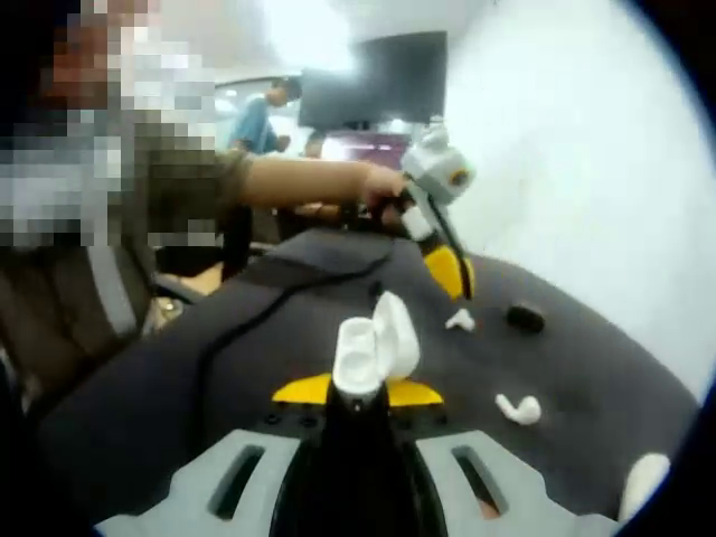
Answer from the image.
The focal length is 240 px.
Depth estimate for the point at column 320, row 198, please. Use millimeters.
327 millimeters

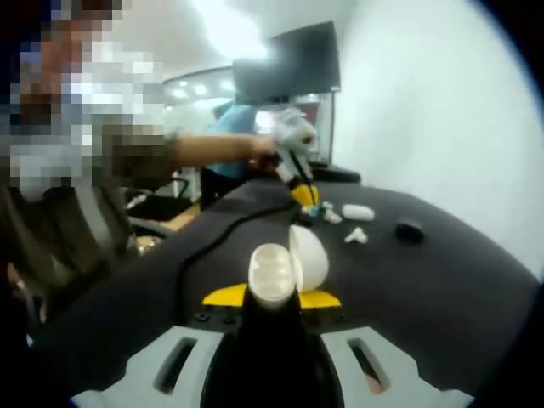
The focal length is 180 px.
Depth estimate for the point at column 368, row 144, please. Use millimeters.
1149 millimeters

